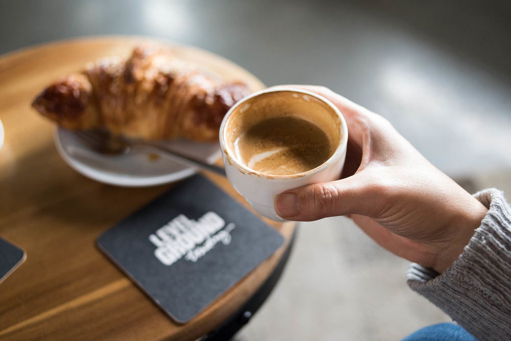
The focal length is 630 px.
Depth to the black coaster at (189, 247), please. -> 39.2 cm.
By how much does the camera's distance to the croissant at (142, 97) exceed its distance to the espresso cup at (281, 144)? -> 9.3 cm.
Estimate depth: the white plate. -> 45.2 cm.
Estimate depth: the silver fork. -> 46.6 cm.
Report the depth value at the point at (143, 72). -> 45.6 cm.
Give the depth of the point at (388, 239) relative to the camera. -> 40.3 cm.
